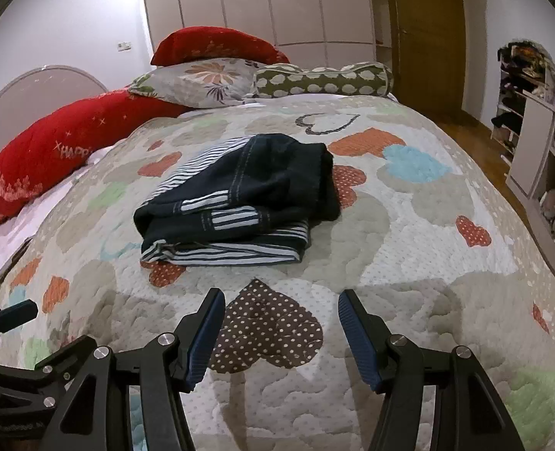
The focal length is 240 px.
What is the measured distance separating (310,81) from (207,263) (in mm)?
625

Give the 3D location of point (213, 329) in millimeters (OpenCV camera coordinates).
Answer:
(-29, 47, 97)

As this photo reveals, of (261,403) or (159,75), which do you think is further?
(159,75)

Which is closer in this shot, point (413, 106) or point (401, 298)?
point (401, 298)

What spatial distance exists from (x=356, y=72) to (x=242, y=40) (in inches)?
19.56

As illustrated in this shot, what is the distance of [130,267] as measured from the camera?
0.20 m

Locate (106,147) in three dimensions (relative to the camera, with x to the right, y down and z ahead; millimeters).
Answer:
(-572, -266, 606)

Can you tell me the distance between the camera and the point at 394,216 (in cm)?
20.3

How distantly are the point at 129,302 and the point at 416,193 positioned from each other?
0.30m

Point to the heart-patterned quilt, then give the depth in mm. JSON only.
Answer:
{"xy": [419, 243], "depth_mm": 175}

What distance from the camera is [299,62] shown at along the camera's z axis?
5.654 feet

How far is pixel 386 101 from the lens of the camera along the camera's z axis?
19.35 inches

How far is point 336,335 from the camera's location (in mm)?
132

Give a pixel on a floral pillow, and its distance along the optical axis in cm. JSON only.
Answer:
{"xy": [204, 82], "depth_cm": 62.0}

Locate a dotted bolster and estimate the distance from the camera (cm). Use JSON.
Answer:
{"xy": [323, 78], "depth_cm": 58.0}

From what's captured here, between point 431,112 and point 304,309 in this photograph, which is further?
point 431,112

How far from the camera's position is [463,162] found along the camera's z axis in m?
0.27

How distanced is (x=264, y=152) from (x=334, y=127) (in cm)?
22.3

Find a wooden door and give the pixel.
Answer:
(426, 32)

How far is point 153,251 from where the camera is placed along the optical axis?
0.18 m

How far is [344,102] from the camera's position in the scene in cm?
52.2
